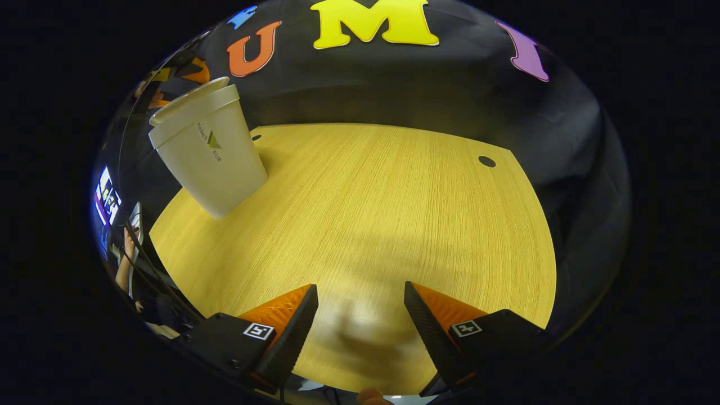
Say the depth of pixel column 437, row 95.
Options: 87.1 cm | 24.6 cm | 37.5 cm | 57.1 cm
37.5 cm

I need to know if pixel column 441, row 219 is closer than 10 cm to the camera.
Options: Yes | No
No

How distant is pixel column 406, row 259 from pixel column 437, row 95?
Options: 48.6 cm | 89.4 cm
48.6 cm

